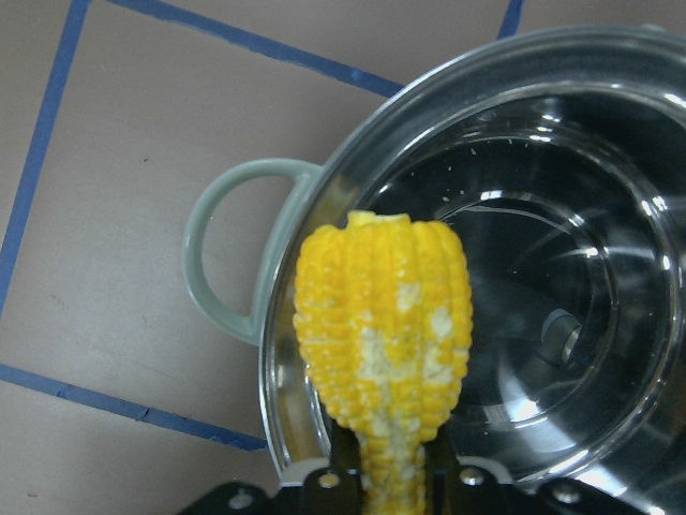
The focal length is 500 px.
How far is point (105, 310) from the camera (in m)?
0.309
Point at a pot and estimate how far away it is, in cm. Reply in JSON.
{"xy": [541, 142], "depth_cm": 24.5}
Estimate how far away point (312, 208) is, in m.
0.176
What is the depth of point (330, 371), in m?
0.129
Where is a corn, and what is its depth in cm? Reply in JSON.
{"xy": [382, 319], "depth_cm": 12.5}
